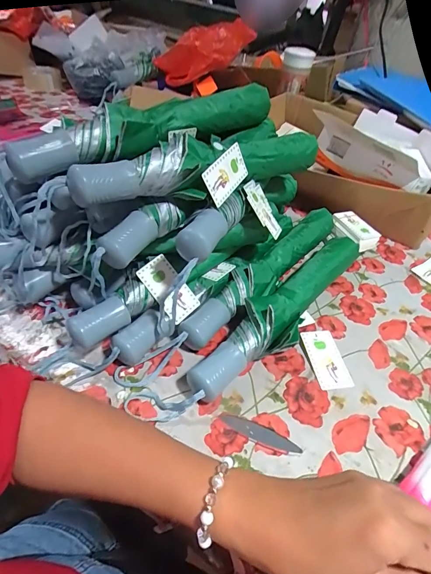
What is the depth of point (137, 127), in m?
0.38
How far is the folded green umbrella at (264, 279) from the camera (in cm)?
47.8
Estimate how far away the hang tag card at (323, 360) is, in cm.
40.3
